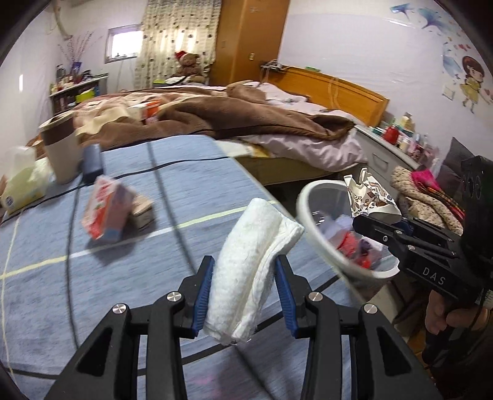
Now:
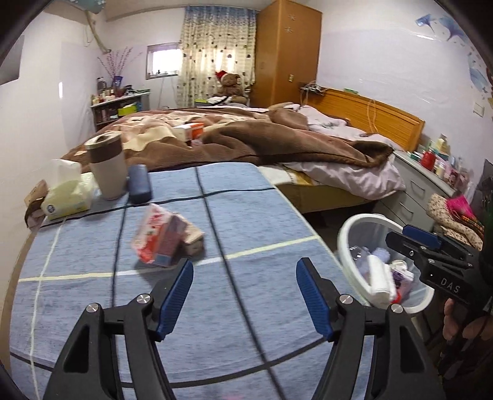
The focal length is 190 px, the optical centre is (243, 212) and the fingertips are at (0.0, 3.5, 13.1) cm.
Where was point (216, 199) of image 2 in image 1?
[168, 170]
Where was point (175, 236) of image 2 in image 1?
[123, 207]
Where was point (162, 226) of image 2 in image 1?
[109, 197]
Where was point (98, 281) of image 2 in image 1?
[54, 267]
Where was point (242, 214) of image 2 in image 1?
[194, 183]
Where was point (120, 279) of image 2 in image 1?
[73, 262]
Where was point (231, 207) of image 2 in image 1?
[184, 176]
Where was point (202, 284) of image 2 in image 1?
[154, 257]
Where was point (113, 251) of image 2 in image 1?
[67, 233]
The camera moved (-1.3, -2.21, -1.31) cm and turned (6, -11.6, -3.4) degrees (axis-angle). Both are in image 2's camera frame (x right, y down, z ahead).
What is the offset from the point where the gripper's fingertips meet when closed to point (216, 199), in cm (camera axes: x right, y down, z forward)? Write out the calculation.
Match in image 1: (168, 170)
Lens distortion: too large to triangulate
Depth by eye ≈ 35.6 cm
Right of the camera ≈ -5.2 cm
Down from the camera ≈ -2.3 cm
From the fingertips = (right, down, depth) - fingertips = (-5.2, -2.3, 35.6) - (0.0, 3.5, 13.1) = (-5.2, -5.8, 22.5) cm
Would the fingertips close on that exact spot? no
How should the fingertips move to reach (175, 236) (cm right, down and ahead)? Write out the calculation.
Match in image 1: (123, 207)
Lens distortion: too large to triangulate
Depth by eye ≈ 22.4 cm
Right of the camera ≈ -8.5 cm
Down from the camera ≈ 3.0 cm
From the fingertips = (right, down, depth) - fingertips = (-8.5, 3.0, 22.4) - (0.0, 3.5, 13.1) = (-8.5, -0.5, 9.3) cm
Would the fingertips close on that exact spot? no
